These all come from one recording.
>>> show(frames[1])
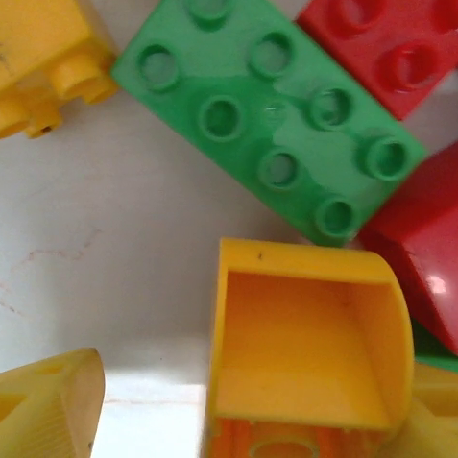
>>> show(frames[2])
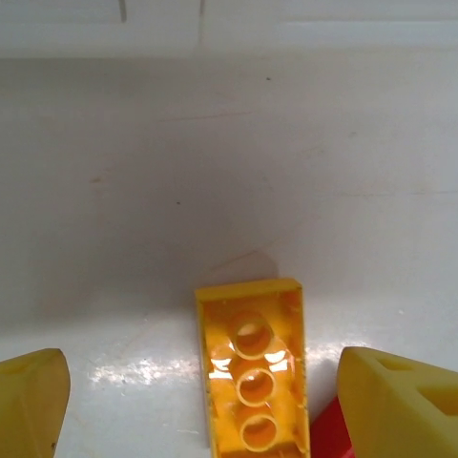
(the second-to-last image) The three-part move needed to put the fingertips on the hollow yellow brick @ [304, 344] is 1.6 centimetres right, 2.1 centimetres up and 1.4 centimetres back.
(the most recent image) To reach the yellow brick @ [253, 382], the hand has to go right.
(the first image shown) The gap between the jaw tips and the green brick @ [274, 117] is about 6.1 centimetres.
